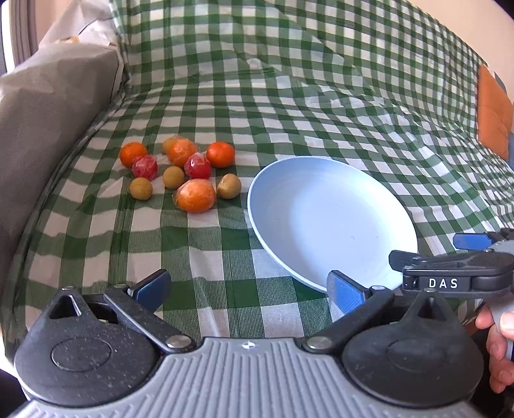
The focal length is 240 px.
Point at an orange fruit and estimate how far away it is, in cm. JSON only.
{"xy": [220, 154], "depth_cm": 29.8}
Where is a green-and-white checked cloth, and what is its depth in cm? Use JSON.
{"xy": [372, 86], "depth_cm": 57.0}
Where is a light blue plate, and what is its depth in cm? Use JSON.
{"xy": [320, 215], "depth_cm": 26.6}
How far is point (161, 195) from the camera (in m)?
0.26
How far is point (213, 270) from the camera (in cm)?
20.7
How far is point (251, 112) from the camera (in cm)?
43.4
